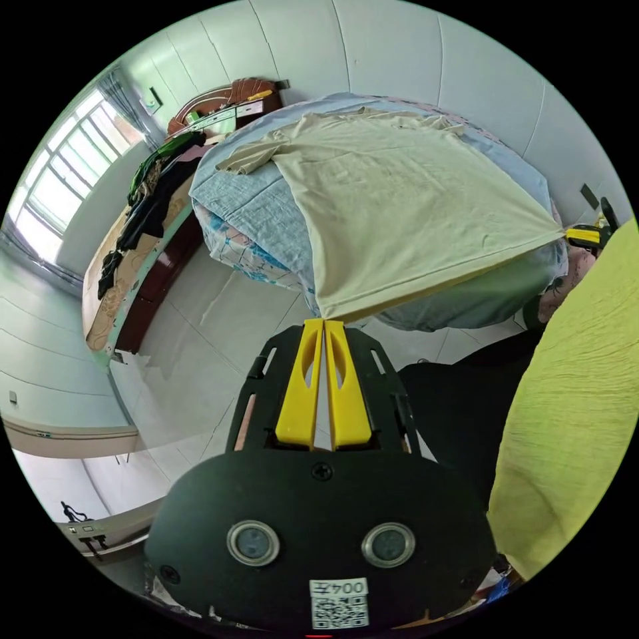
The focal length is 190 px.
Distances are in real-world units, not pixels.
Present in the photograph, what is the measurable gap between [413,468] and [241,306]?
5.455 feet

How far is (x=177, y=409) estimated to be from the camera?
4.439 ft

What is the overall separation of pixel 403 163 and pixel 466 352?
4.394 feet

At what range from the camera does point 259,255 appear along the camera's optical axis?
0.347 metres

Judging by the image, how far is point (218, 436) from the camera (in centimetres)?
125.6

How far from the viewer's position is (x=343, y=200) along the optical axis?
13.16 inches

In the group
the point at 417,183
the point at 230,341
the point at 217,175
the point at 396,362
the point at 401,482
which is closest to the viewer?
the point at 401,482

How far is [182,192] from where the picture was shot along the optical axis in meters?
1.220

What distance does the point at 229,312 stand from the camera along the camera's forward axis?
152.7 centimetres

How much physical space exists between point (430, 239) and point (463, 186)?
0.260 meters

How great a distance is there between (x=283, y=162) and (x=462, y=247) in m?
0.514

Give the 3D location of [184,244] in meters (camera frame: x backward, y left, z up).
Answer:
(-1.599, 1.504, 0.868)

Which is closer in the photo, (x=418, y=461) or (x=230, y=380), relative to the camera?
(x=418, y=461)

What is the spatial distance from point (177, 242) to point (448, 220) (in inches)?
88.24

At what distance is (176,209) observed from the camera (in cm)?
126.6

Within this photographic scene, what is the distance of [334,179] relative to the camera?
1.189 ft

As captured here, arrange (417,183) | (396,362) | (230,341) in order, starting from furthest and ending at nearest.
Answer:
(230,341)
(396,362)
(417,183)

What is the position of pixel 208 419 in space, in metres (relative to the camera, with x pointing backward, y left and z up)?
(-1.302, 0.982, -0.810)

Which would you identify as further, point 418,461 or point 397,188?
point 397,188

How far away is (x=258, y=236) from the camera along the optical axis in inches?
13.38

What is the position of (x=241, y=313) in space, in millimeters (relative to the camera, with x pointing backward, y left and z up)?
(-1507, 690, 92)

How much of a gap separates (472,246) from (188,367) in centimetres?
199.7
